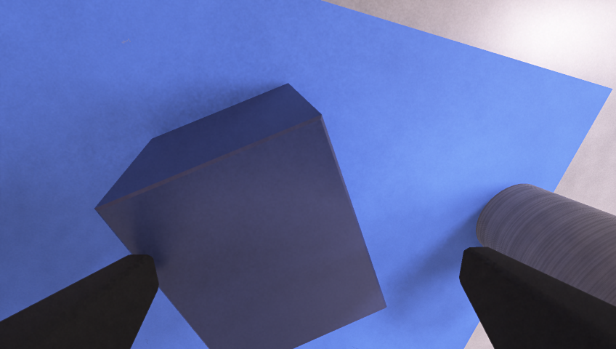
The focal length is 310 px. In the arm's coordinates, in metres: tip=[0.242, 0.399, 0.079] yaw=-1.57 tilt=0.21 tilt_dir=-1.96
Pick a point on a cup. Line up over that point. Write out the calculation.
Cup: pixel (553, 237)
Going straight down, the gripper lands at: (300, 241)
Offset right in the image ≈ 0.121 m
Offset up in the image ≈ -0.030 m
Image right, in the arm's axes = (cos(yaw), sin(yaw)) = (cos(-1.57), sin(-1.57)) = (0.001, -1.000)
Image up, in the arm's axes = (-sin(yaw), cos(yaw)) = (1.000, 0.001)
Move = offset right × image right + offset up × image up = 0.121 × (0.001, -1.000) + (-0.030) × (1.000, 0.001) = (-0.030, -0.121) m
Goal = tip + move = (0.242, 0.399) + (-0.030, -0.121) = (0.212, 0.278) m
Length of the move = √((-0.030)² + (-0.121)²) = 0.125 m
Lined up before the move (within 0.02 m)? 0.125 ≥ 0.02, so no
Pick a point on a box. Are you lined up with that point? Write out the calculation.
Box: pixel (248, 225)
Going straight down, the gripper lands at: (300, 241)
Offset right in the image ≈ -0.015 m
Offset up in the image ≈ 0.008 m
Image right, in the arm's axes = (cos(yaw), sin(yaw)) = (cos(-1.57), sin(-1.57)) = (0.001, -1.000)
Image up, in the arm's axes = (-sin(yaw), cos(yaw)) = (1.000, 0.001)
Move = offset right × image right + offset up × image up = -0.015 × (0.001, -1.000) + 0.008 × (1.000, 0.001) = (0.008, 0.015) m
Goal = tip + move = (0.242, 0.399) + (0.008, 0.015) = (0.250, 0.414) m
Length of the move = √(0.008² + 0.015²) = 0.017 m
Lined up (within 0.02 m)? 0.017 < 0.02, so yes
